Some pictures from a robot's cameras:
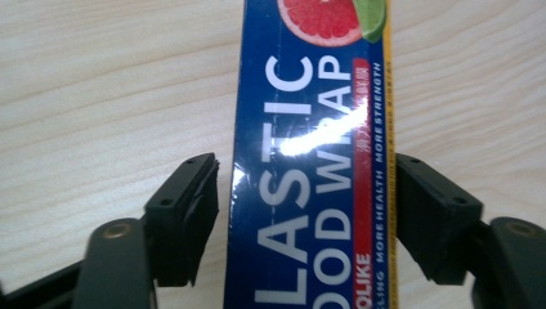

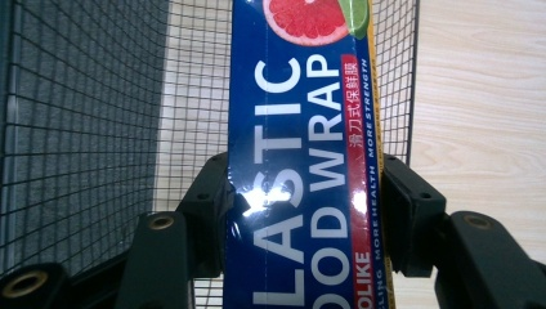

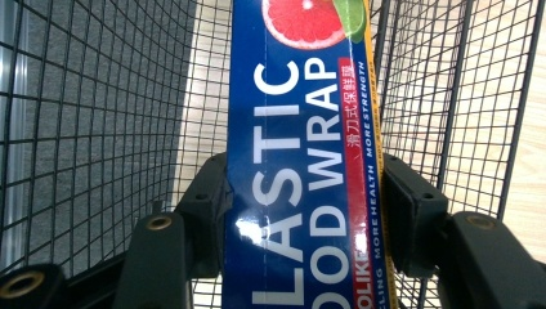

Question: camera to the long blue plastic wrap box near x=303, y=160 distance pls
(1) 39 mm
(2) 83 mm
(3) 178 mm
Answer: (2) 83 mm

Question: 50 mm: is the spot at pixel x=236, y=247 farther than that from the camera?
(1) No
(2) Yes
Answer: (2) Yes

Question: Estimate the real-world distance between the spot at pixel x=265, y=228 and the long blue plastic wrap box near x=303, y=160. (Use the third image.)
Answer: 23 mm

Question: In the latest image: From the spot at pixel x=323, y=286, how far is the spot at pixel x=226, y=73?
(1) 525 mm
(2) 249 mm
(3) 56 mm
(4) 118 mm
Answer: (2) 249 mm

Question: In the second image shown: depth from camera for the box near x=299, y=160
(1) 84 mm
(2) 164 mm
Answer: (1) 84 mm

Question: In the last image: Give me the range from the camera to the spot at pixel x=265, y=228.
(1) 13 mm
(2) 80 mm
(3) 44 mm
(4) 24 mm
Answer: (2) 80 mm

